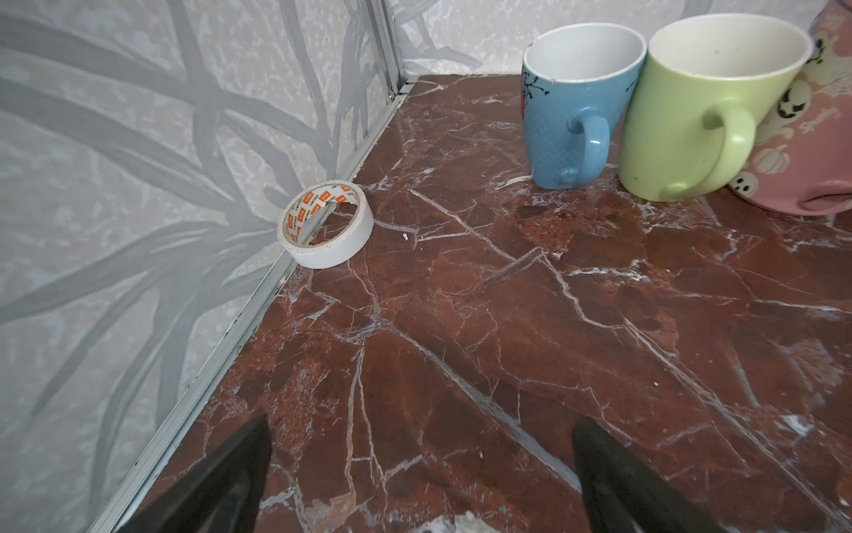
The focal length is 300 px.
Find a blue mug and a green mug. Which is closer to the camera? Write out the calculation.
Blue mug: at (575, 105), depth ≈ 20.9 cm
Green mug: at (700, 105), depth ≈ 18.7 cm
Comparison: 18.7 < 20.9
Closer to the camera: green mug
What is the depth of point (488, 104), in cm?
39.0
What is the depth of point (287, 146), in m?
0.364
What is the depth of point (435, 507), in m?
0.175
